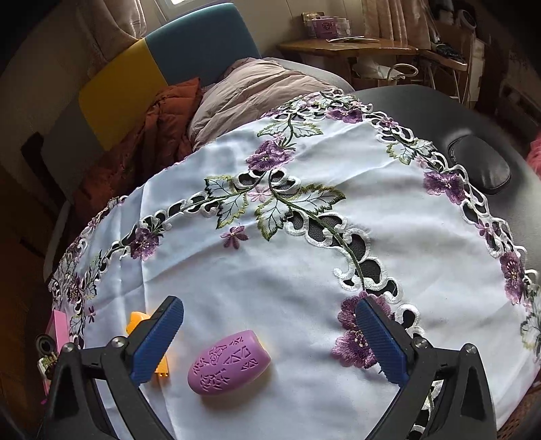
### which one is more distant pixel column 431, row 145 or pixel column 143, row 198
pixel column 143, row 198

### Please tell me the depth of pixel column 162, row 253 as seen from the camera. Use millimetres. Digits only.
235

### Can you tell how far pixel column 311, row 122 is from the camera? Use millimetres. Digits only.
284

### How far away does pixel column 357, row 120 sit from the point where this was shot? Use millimetres. Digits only.
259

